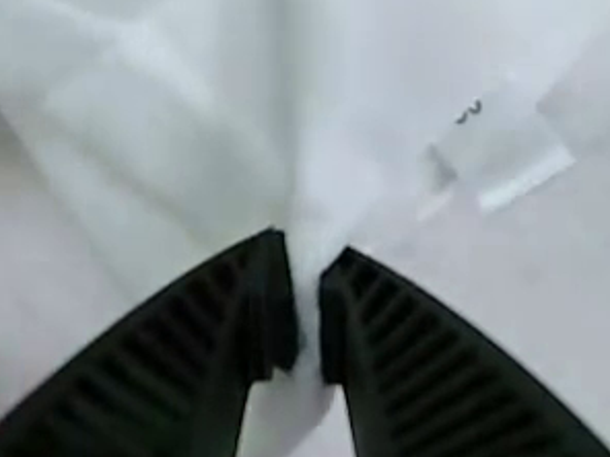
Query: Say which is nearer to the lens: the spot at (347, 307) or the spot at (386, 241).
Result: the spot at (347, 307)
